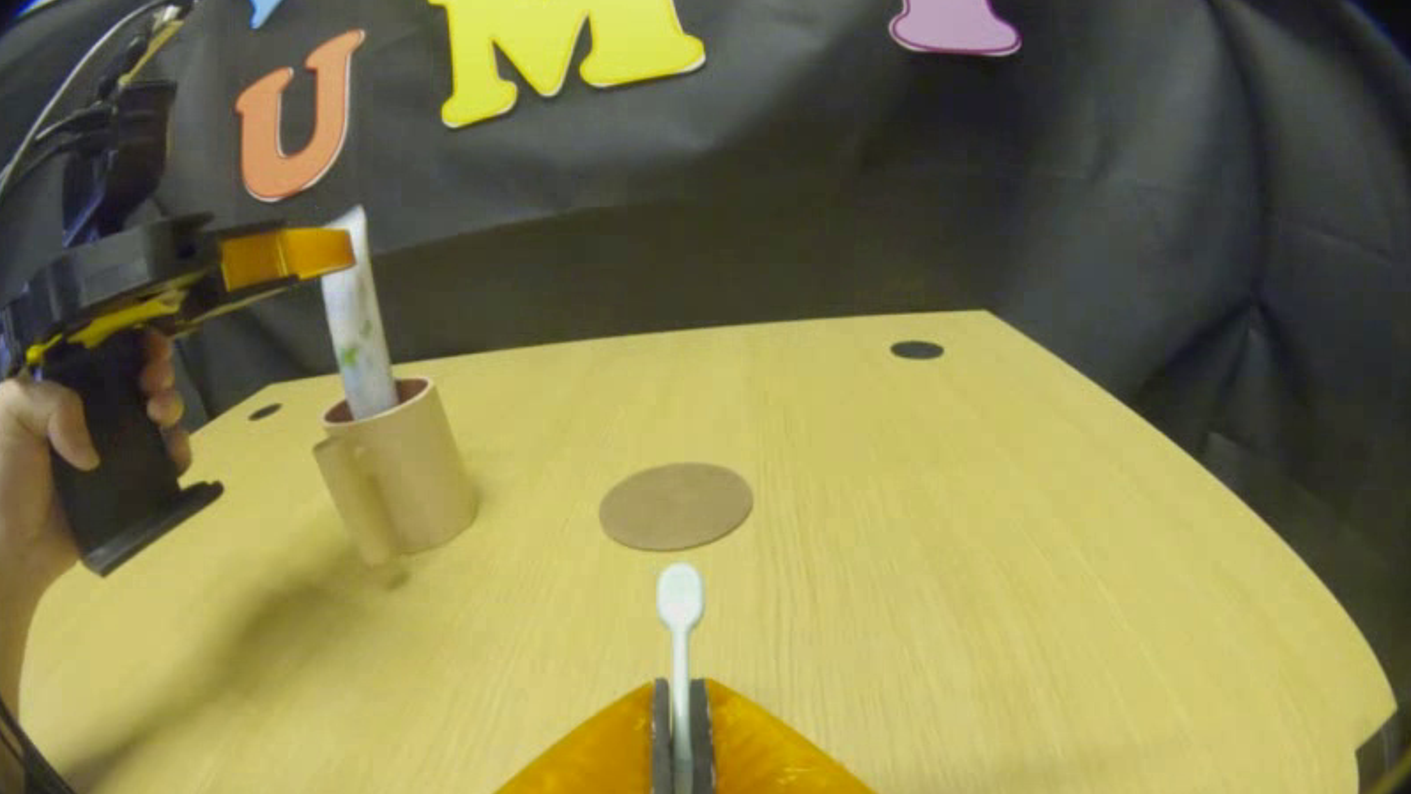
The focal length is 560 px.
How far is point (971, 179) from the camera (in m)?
0.50
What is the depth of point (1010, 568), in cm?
21.5
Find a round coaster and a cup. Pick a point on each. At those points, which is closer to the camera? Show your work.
Round coaster: pixel (676, 506), depth ≈ 30.2 cm
Cup: pixel (398, 465), depth ≈ 25.8 cm
Compare the depths: 25.8 < 30.2
Closer: cup
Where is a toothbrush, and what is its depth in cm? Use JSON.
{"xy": [679, 618], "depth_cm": 13.9}
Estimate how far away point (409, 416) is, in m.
0.26
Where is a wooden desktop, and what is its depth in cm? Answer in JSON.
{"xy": [789, 612], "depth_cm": 21.6}
